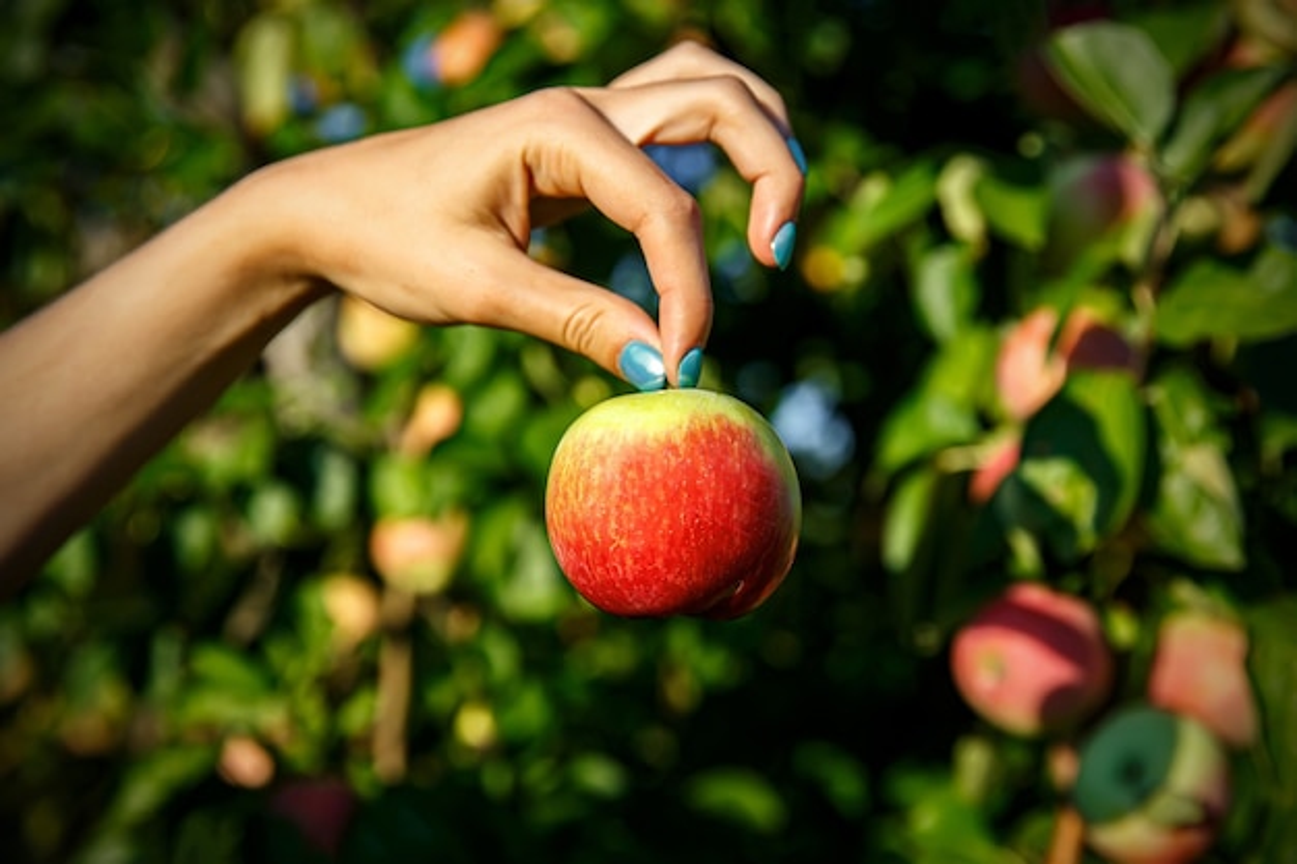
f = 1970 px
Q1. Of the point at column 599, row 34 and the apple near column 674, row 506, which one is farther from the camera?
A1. the point at column 599, row 34

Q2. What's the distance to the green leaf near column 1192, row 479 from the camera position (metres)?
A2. 0.720 metres

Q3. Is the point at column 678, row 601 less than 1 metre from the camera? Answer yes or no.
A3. yes

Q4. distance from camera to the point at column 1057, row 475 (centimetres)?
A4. 71.1 centimetres

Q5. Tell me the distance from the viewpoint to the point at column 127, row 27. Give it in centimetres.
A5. 105.3 centimetres

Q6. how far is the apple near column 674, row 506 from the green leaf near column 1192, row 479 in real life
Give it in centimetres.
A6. 24.6 centimetres

